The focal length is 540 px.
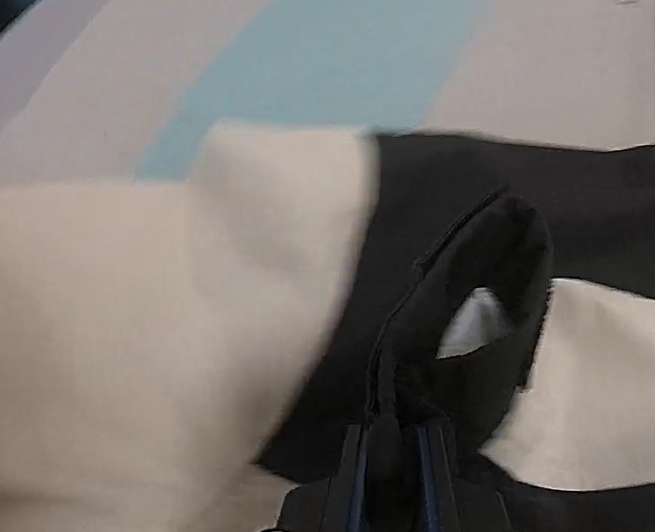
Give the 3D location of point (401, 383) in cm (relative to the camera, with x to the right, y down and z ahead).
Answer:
(1.8, 2.9, 13.0)

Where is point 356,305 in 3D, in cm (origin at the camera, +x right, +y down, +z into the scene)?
(0.9, 1.3, 17.8)

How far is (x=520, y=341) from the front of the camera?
0.457ft

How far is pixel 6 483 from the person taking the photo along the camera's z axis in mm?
176

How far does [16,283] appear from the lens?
22.9 cm

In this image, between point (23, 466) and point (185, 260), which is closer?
point (23, 466)

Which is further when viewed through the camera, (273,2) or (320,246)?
(273,2)

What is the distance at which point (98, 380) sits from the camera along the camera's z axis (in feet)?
0.65

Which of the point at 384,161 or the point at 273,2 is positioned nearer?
the point at 384,161

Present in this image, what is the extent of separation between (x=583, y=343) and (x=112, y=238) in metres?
0.21

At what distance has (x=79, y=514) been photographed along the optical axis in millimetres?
169

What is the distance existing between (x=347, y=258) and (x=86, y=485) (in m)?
0.13

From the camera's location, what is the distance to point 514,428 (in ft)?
0.53

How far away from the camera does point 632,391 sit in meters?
0.16

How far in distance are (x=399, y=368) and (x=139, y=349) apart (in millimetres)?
121

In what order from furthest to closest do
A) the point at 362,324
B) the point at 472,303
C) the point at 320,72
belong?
1. the point at 320,72
2. the point at 362,324
3. the point at 472,303

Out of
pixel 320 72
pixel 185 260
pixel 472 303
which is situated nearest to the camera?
pixel 472 303

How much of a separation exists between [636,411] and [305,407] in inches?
4.51

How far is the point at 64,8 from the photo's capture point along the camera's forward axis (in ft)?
1.35

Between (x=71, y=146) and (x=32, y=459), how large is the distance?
194 mm

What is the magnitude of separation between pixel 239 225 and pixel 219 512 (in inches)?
4.11

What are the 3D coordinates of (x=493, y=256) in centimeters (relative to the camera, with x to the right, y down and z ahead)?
(4.5, -0.3, 14.3)

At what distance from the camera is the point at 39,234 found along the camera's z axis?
243 mm
